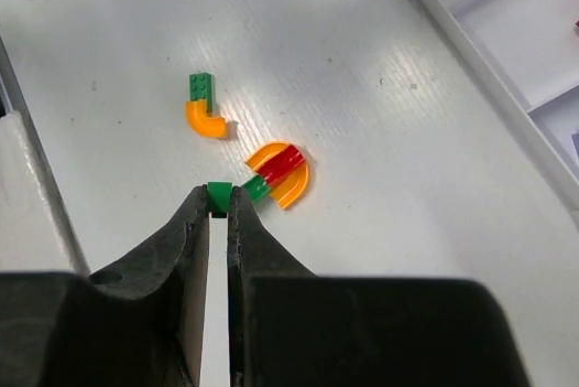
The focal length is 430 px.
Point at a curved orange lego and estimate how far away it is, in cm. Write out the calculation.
Position in the image: (208, 126)
Opposite edges: (187, 102), (220, 137)
Apparent span = sqrt((220 - 187)^2 + (137 - 102)^2) = 48 px
Physical span ≈ 4.0 cm
Depth = focal length * physical span / apparent span = 430 * 4.0 / 48 = 35.8 cm
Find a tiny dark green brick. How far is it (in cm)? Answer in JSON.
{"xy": [200, 82], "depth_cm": 35.8}
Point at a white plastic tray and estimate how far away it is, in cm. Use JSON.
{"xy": [509, 21], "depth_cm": 27.9}
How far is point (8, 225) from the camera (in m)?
0.439
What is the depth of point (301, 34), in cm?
33.7
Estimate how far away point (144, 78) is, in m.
0.392
